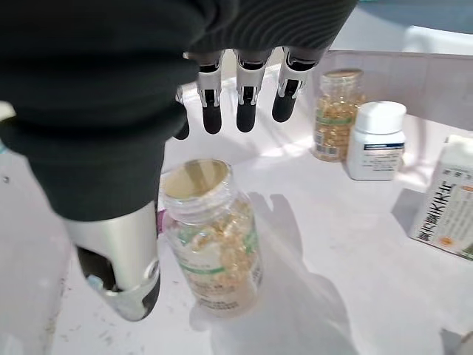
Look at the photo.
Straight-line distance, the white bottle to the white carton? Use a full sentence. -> The white carton lies at a distance from the white bottle of about 82 mm.
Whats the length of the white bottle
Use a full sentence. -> Tip to tip, the white bottle measures about 75 mm.
